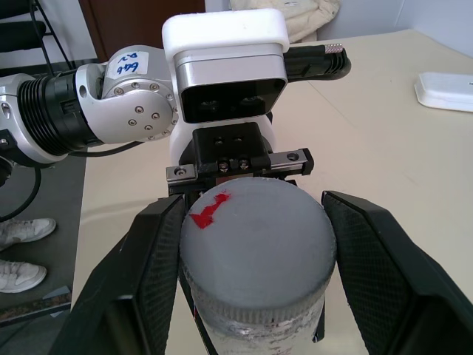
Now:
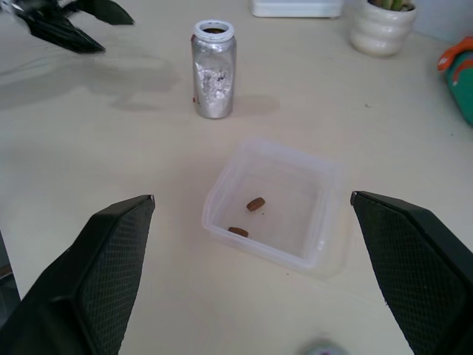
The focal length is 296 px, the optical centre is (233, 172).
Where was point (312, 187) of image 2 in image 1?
out of view
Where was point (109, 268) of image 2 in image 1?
on the gripper
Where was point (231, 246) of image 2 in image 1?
out of view
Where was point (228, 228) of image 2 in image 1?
out of view
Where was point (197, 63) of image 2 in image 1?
hidden
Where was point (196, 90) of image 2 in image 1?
hidden
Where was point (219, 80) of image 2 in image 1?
hidden
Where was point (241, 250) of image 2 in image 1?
out of view
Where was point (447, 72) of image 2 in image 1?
out of view
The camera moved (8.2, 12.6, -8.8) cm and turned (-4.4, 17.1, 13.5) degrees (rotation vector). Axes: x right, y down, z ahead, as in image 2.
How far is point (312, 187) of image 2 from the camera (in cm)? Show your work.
In image 1: out of view, so can't triangulate
Depth ~ 32.0 cm
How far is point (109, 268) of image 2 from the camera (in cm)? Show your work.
In image 1: it moves with the camera, so can't triangulate
Depth ~ 6.6 cm
